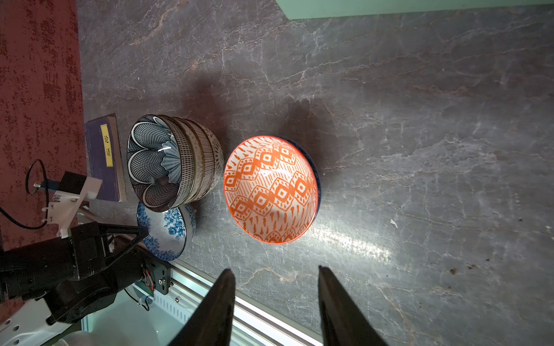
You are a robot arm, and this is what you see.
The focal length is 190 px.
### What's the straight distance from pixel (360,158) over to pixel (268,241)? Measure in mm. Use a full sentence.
The segment joining pixel (360,158) and pixel (268,241) has a length of 147 millimetres.

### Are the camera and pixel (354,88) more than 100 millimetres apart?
Yes.

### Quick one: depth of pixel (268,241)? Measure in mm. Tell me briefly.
The photo places pixel (268,241) at a depth of 228 millimetres.

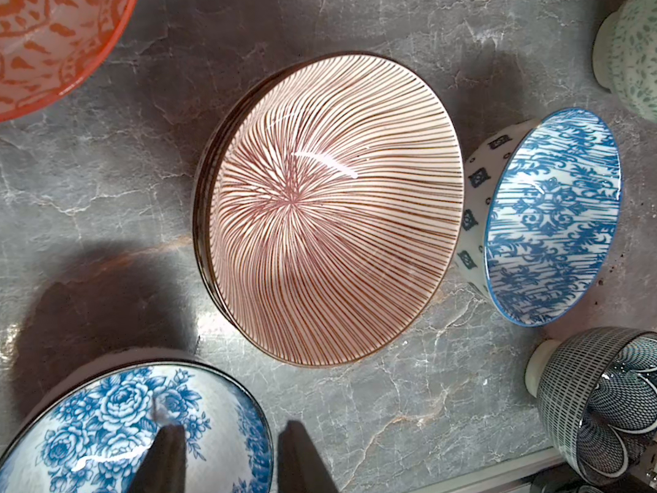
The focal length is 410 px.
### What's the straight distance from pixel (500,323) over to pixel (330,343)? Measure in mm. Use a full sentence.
The segment joining pixel (500,323) and pixel (330,343) has a length of 229 millimetres.

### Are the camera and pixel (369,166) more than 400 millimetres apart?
No.

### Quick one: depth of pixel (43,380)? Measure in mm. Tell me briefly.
The photo places pixel (43,380) at a depth of 177 millimetres.

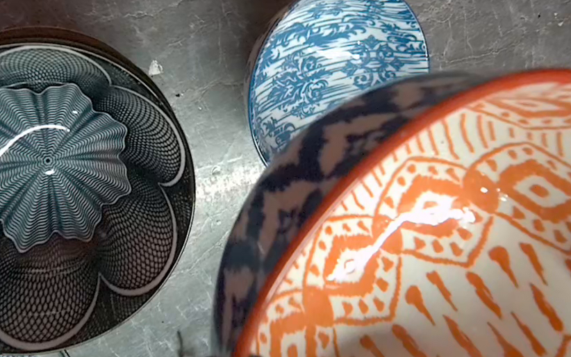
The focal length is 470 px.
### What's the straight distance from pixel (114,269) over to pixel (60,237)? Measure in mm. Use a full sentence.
The segment joining pixel (114,269) and pixel (60,237) has a length of 31 millimetres.

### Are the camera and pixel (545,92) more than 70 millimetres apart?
Yes.

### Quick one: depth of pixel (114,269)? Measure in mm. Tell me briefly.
The photo places pixel (114,269) at a depth of 203 millimetres.

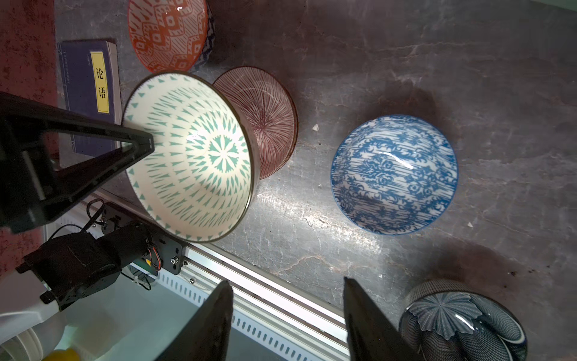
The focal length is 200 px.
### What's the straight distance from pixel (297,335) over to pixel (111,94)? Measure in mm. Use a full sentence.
The segment joining pixel (297,335) and pixel (111,94) has a length of 493 millimetres.

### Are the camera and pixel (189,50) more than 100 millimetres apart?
Yes.

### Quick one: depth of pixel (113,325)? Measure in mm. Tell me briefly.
The photo places pixel (113,325) at a depth of 485 millimetres.

